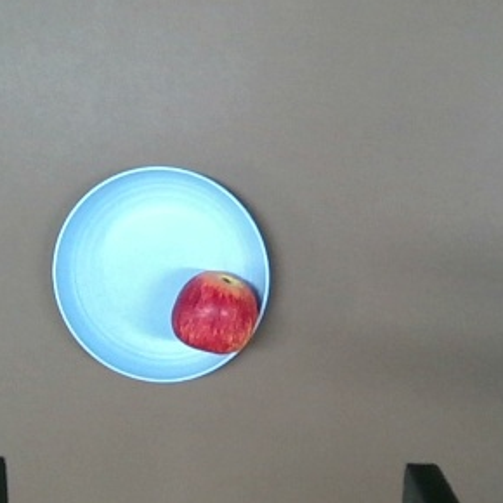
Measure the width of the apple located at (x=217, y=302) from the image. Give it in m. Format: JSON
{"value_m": 0.074}
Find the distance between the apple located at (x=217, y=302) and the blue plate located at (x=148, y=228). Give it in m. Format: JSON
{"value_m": 0.108}
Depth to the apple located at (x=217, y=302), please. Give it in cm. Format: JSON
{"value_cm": 57.0}
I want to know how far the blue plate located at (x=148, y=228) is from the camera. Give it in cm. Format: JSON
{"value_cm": 62.4}
